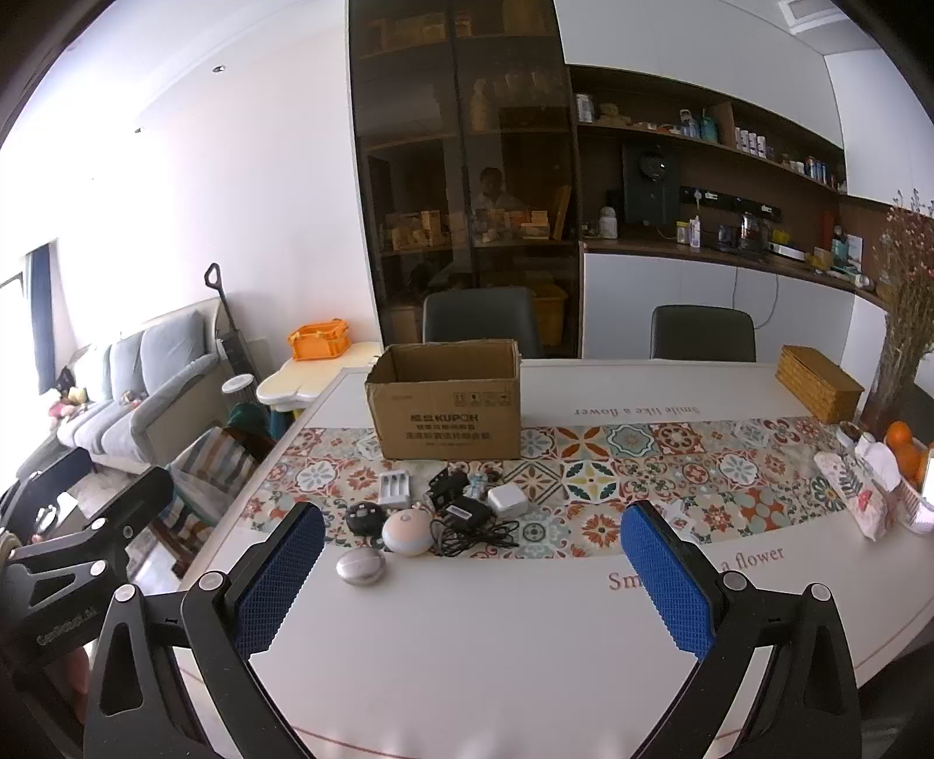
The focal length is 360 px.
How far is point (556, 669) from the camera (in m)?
0.280
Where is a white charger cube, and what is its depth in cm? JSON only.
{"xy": [507, 499], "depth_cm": 46.4}
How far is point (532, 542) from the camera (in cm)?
43.1
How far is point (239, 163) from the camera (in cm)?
141.2
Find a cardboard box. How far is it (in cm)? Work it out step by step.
Position in the image: (439, 399)
Opposite edges: (368, 403), (519, 398)
Apparent span = √((519 − 368)² + (403 − 398)²) = 151 px
Real span ≈ 22.4 cm
Depth = focal length × real span ÷ apparent span = 360 × 22.4 ÷ 151 = 53.4 cm
